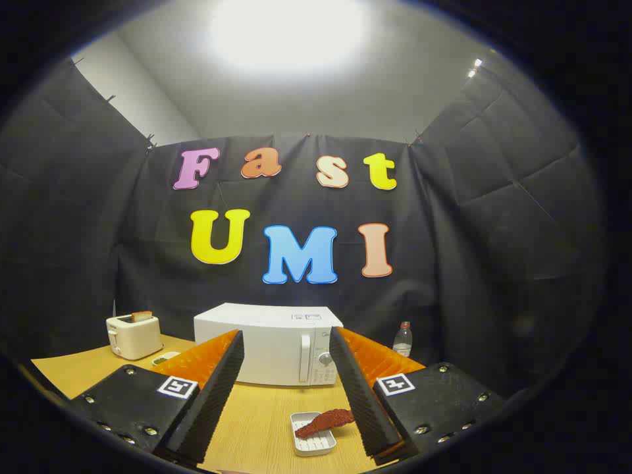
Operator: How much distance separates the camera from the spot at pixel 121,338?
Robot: 38.5 cm.
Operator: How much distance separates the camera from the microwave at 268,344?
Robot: 45.0 cm.
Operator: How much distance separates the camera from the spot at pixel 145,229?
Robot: 86.4 cm.
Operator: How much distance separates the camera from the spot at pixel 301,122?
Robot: 226.2 cm.
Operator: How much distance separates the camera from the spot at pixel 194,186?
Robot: 99.6 cm.
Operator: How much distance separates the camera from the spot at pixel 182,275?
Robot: 84.8 cm.
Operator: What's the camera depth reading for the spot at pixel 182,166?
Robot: 102.0 cm.
